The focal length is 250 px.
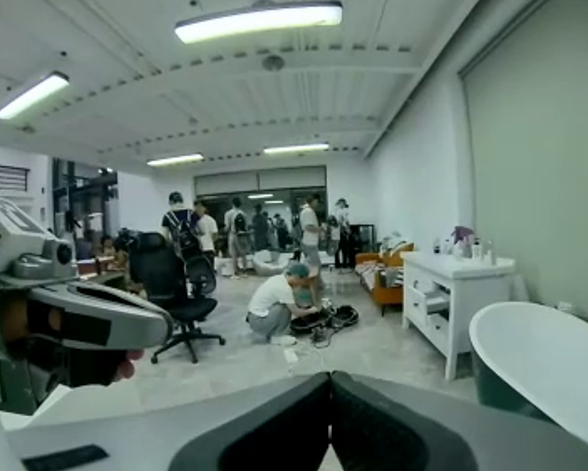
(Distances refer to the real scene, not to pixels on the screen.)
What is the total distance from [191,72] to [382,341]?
3.353 m

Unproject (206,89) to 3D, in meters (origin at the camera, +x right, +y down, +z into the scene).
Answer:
(-1.150, -1.856, 3.003)

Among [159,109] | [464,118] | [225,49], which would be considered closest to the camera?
[464,118]

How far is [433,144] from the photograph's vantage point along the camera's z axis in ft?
8.005

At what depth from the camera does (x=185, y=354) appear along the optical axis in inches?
86.35

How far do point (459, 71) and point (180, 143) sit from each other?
4652 millimetres

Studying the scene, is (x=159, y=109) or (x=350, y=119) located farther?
(x=350, y=119)

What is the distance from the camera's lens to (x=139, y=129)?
12.994 ft

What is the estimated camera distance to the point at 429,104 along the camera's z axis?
2.423 m

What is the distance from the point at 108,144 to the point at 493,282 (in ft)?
19.949

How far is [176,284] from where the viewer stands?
248.1 centimetres

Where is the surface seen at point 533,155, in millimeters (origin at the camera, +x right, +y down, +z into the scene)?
(1582, -580, 1219)

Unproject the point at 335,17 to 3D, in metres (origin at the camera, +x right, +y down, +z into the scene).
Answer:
(0.236, -1.520, 1.449)

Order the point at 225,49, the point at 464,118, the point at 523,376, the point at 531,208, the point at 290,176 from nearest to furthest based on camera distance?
the point at 523,376, the point at 531,208, the point at 464,118, the point at 225,49, the point at 290,176

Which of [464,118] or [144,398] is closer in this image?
[144,398]

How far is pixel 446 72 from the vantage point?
77.64 inches

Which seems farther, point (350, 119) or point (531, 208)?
point (350, 119)

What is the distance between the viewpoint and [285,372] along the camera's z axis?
5.890 feet

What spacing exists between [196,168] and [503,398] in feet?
18.806

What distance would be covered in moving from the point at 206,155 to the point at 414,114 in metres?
3.869

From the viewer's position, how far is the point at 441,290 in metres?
1.597

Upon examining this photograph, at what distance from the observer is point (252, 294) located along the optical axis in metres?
4.133

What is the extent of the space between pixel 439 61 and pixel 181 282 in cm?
350.1
